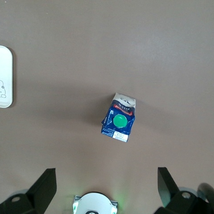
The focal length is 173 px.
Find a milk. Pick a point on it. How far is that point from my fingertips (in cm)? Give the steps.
Where the fingertips would meet: at (106, 170), depth ≈ 16.4 cm
Milk: at (120, 122), depth ≈ 42.9 cm
Ahead = object depth - fingertip depth = 42.9 - 16.4 = 26.5 cm
Right of the fingertips ≈ 1.5 cm
Down from the fingertips ≈ -2.3 cm
Distance = sqrt(ahead^2 + right^2 + down^2) = sqrt(26.5^2 + 1.5^2 + (-2.3)^2) = 26.6 cm
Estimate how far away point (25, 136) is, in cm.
67.8
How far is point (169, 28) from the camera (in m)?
0.56
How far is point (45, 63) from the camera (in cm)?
60.5
